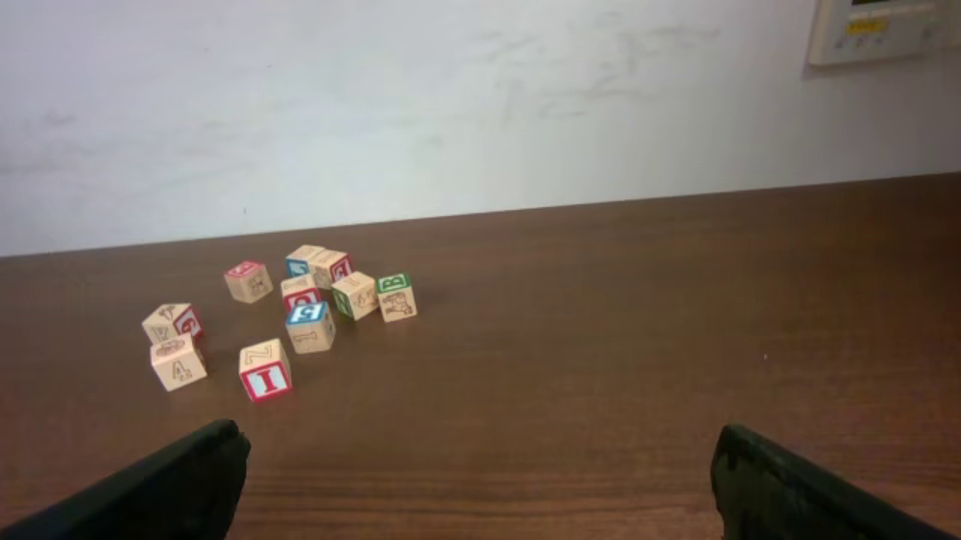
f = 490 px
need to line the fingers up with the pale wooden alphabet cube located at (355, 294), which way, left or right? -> left
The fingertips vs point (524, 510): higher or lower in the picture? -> higher
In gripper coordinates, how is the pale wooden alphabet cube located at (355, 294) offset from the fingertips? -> 11.0 cm left / 13.1 cm down / 31.3 cm forward
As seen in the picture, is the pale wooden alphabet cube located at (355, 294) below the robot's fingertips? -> no
